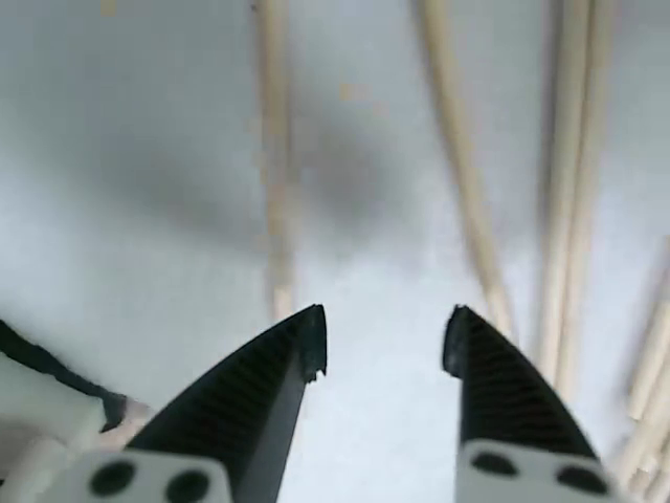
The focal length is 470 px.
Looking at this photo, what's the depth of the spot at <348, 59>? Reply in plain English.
The camera sees the spot at <348, 59> at a depth of 11.9 cm.
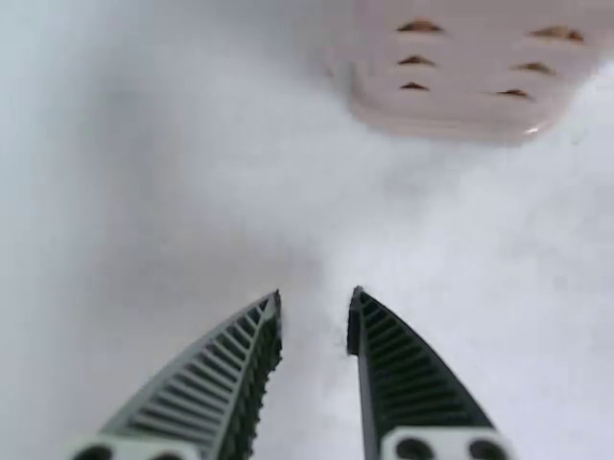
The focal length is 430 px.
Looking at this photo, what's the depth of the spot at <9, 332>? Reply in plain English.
The camera sees the spot at <9, 332> at a depth of 18.7 cm.
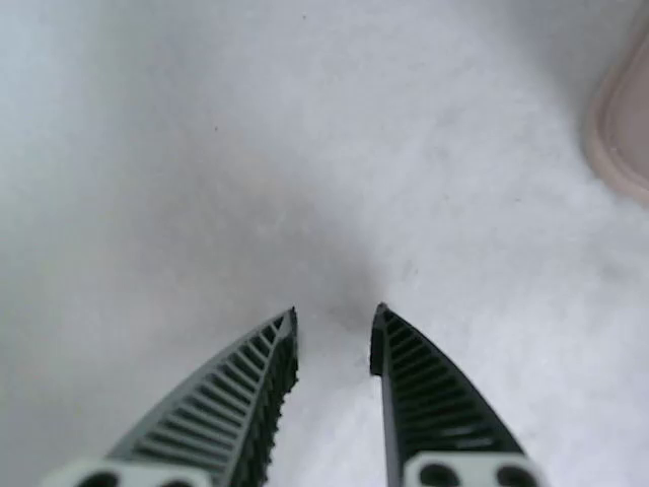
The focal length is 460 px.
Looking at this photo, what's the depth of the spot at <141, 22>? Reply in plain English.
The camera sees the spot at <141, 22> at a depth of 13.8 cm.
